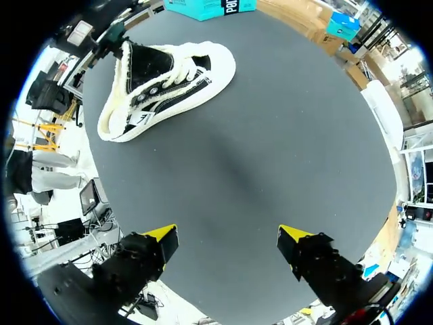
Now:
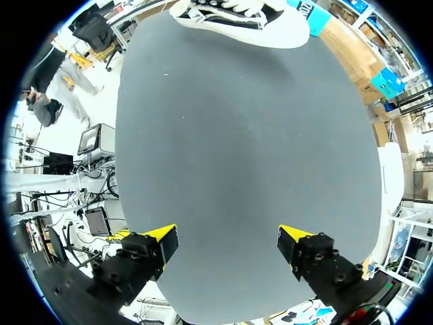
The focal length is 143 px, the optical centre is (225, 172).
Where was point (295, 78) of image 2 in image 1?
[249, 60]
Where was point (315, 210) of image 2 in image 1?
[323, 186]
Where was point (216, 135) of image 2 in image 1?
[192, 154]
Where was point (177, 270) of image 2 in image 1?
[211, 292]
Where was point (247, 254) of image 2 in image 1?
[271, 256]
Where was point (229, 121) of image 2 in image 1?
[198, 135]
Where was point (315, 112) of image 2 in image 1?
[283, 85]
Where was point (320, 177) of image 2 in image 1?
[315, 150]
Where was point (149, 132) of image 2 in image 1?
[130, 177]
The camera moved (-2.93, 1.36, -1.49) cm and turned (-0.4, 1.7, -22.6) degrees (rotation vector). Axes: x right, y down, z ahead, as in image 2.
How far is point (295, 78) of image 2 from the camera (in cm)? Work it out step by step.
Same point in image 1: (249, 60)
Lens distortion: too large to triangulate
Depth ≈ 24.1 cm
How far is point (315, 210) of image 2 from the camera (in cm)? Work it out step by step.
Same point in image 1: (323, 186)
Lens distortion: too large to triangulate
Depth ≈ 23.0 cm
